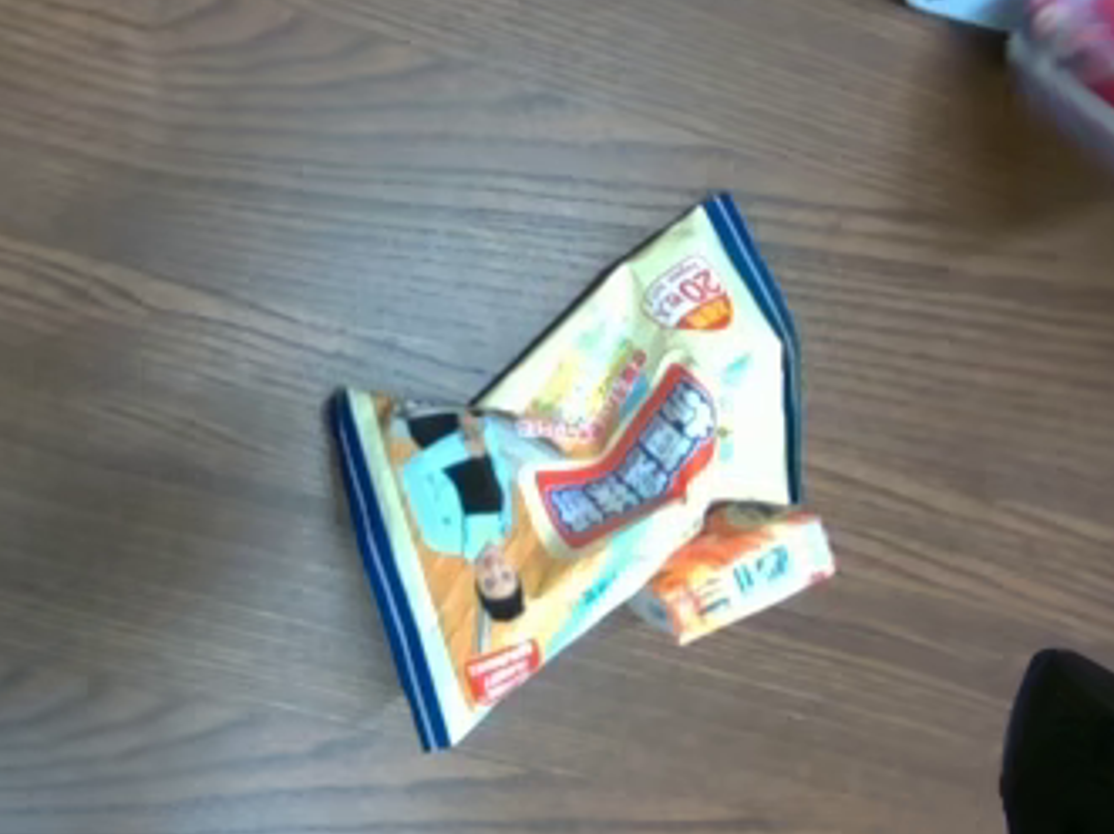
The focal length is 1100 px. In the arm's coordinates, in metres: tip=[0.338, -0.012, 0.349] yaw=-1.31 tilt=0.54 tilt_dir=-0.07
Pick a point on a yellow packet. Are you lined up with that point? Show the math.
Yellow packet: at (526, 509)
Going straight down, the gripper lands at: (241, 453)
Error right in the picture: about 0.105 m
Error up in the picture: about -0.018 m
Picture right, in the arm's axes = (cos(yaw), sin(yaw)) = (cos(-1.31), sin(-1.31)) = (0.258, -0.966)
Picture up, in the arm's axes = (-sin(yaw), cos(yaw)) = (0.966, 0.258)
Move = error right * picture right + error up * picture up = 0.105 * (0.258, -0.966) + (-0.018) * (0.966, 0.258) = (0.010, -0.106) m
Target = tip + move = (0.338, -0.012) + (0.010, -0.106) = (0.348, -0.118) m
Length of the move = sqrt(0.010^2 + (-0.106)^2) = 0.106 m
Lined up (within 0.02 m)? 0.106 >= 0.02, so no
